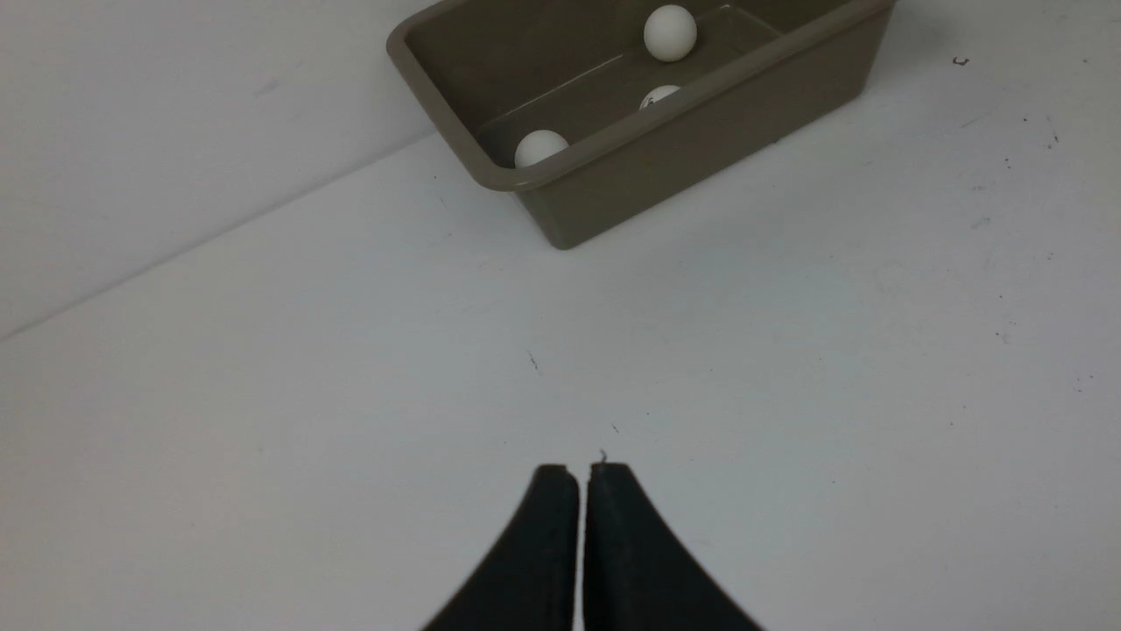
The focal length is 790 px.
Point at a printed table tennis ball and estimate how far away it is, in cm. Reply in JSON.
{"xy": [675, 45], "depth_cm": 58.8}
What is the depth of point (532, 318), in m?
0.480
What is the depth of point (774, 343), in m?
0.429
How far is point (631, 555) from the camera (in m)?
0.088
